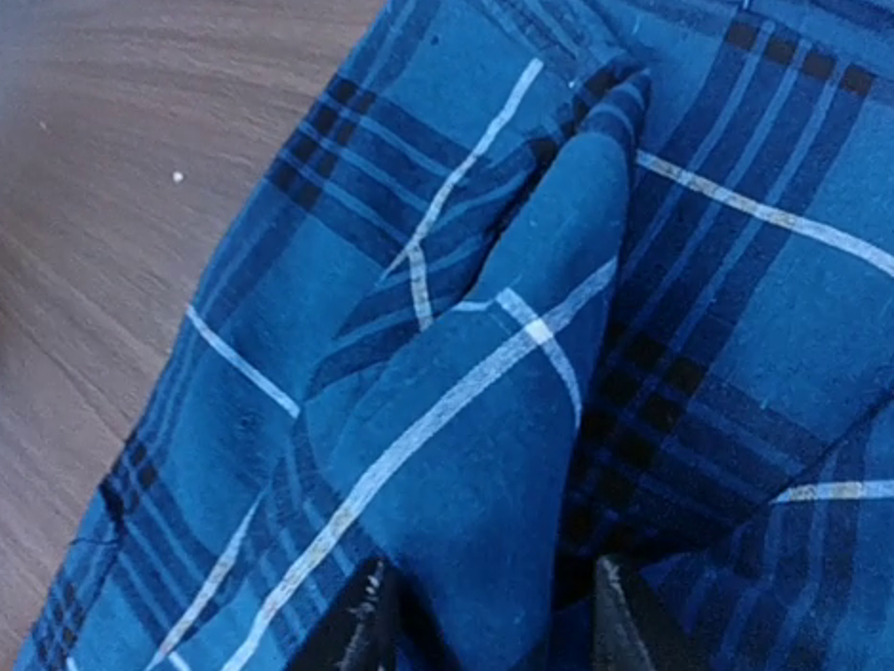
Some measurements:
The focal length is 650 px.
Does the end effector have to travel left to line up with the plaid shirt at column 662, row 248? no
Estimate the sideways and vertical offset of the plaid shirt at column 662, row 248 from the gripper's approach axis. right: 3.8 cm, up: 3.0 cm
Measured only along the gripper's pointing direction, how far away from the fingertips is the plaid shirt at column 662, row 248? 6.5 cm
